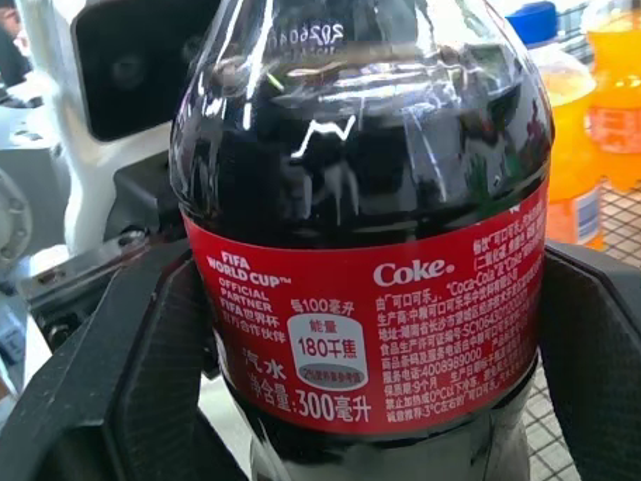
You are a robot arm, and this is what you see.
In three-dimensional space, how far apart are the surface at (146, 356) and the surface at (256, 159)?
27mm.

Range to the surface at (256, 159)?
68mm.

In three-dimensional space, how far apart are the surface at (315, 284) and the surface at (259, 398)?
28mm.

